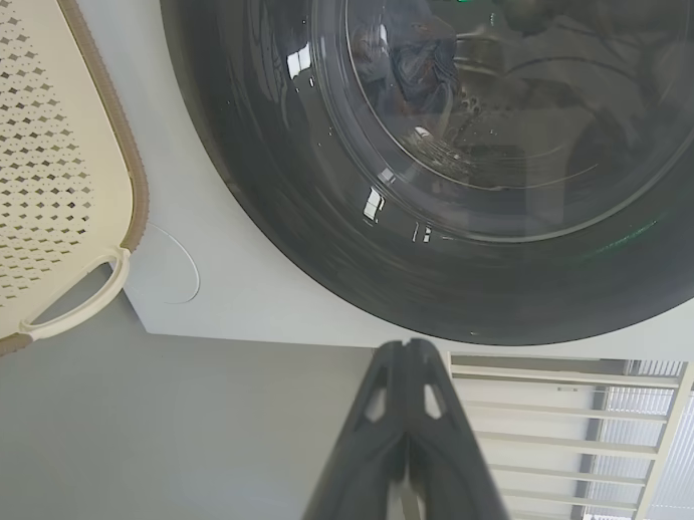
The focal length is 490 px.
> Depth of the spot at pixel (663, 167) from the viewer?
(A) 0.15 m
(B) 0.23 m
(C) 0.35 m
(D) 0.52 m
(C)
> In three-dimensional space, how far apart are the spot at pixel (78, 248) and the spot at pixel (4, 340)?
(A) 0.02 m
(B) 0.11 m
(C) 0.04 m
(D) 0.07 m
(B)
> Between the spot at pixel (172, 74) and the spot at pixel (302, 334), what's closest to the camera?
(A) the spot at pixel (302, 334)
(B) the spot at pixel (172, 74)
(B)
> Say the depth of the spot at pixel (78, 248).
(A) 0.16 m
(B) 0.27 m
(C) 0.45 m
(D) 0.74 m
(C)
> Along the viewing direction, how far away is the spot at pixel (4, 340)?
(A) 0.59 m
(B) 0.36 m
(B)
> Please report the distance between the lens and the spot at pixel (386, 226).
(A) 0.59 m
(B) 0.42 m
(B)
